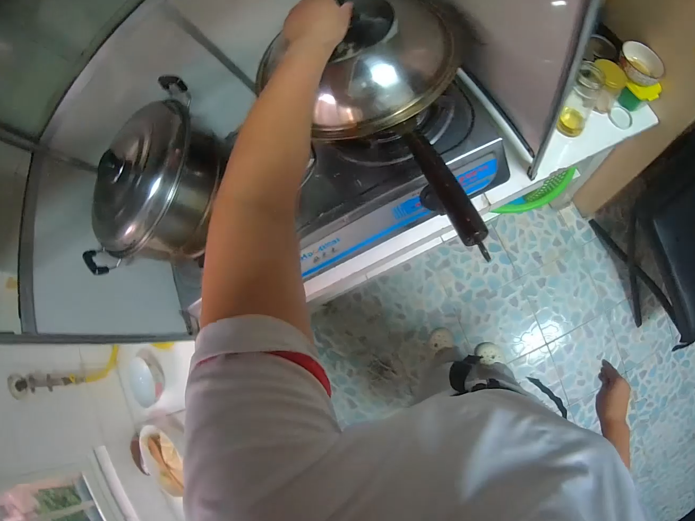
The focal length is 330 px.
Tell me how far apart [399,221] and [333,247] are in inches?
4.94

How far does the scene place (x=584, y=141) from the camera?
500mm

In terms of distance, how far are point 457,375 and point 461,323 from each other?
0.89 m

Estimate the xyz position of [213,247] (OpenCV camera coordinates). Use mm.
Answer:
(-99, -10, 227)

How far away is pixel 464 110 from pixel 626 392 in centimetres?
55.1

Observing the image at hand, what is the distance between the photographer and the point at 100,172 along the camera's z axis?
44.0 centimetres

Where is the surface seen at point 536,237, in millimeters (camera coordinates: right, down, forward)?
(765, -99, 1176)

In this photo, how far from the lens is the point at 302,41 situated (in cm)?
28.9

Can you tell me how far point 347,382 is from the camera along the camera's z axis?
1.40 m

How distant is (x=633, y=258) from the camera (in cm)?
95.6

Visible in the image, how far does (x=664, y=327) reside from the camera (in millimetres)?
903

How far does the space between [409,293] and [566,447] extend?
116.1 cm

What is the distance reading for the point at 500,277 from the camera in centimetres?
123.7

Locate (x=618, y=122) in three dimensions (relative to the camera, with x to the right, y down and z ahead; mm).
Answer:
(558, -299, 465)

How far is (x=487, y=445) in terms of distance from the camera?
20.4cm

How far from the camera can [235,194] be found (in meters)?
0.24
